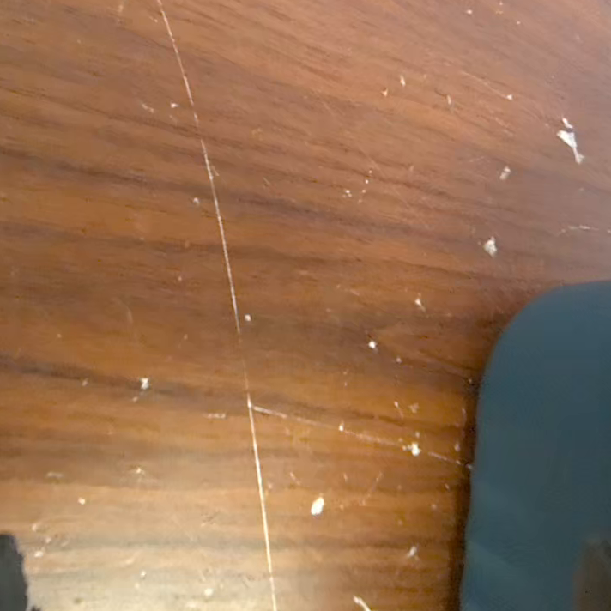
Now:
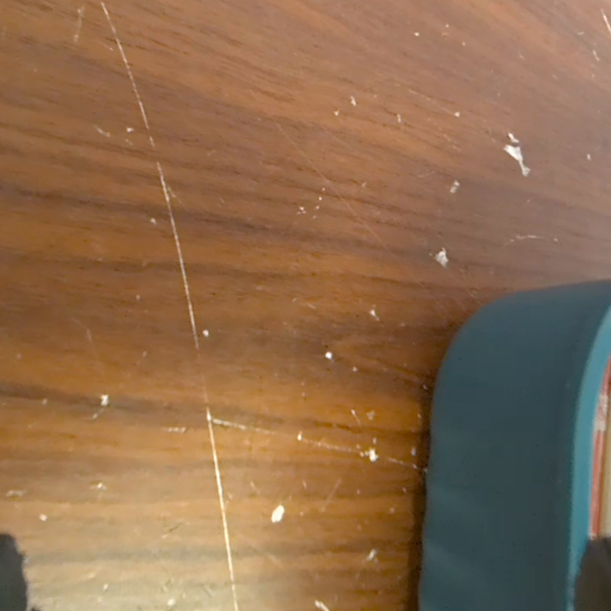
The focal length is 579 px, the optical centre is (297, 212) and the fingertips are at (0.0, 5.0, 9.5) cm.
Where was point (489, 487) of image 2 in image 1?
[542, 488]
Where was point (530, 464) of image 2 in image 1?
[589, 466]
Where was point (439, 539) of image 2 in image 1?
[483, 538]
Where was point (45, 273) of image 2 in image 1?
[87, 251]
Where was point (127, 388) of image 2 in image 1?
[167, 371]
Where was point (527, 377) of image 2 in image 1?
[584, 373]
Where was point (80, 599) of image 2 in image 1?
[117, 585]
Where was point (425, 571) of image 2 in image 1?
[467, 570]
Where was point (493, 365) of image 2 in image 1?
[546, 360]
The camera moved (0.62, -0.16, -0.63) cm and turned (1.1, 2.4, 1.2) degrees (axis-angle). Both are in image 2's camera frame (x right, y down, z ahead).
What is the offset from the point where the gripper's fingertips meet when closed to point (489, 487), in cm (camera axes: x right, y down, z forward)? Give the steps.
Same point in image 1: (542, 488)
Lens distortion: small
Corrected for the turn = (542, 488) rotated by (-1.1, -2.4, -1.2) degrees = (522, 492)
Parallax in x = 522 − 489 = 33 px
Pixels from centre = 522 − 297 = 225 px
Depth = (focal length × move right − pixels from centre × move ahead) / parallax = (579 × 0.62 − 225 × (-0.63)) / 33 = (358.98 − (-141.75)) / 33 = 500.73 / 33 = 15.2 cm
Right of the camera ≈ 5.0 cm
Down from the camera ≈ 6.7 cm
Offset = (right, down, depth) − fingertips = (5.0, 6.7, 15.2) − (0.0, 5.0, 9.5) = (5.0, 1.7, 5.7) cm
Is that point where the fingertips would close? no
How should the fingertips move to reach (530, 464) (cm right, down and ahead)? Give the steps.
Same point in image 1: (589, 466)
Lens distortion: small
Corrected for the turn = (589, 466) rotated by (-1.1, -2.4, -1.2) degrees = (567, 468)
Parallax in x = 567 − 530 = 37 px
Pixels from centre = 567 − 297 = 270 px
Depth = (focal length × move right − pixels from centre × move ahead) / parallax = (579 × 0.62 − 270 × (-0.63)) / 37 = (358.98 − (-170.1)) / 37 = 529.08 / 37 = 14.3 cm
Right of the camera ≈ 5.7 cm
Down from the camera ≈ 5.8 cm
Offset = (right, down, depth) − fingertips = (5.7, 5.8, 14.3) − (0.0, 5.0, 9.5) = (5.7, 0.8, 4.8) cm
Is that point where the fingertips would close? no
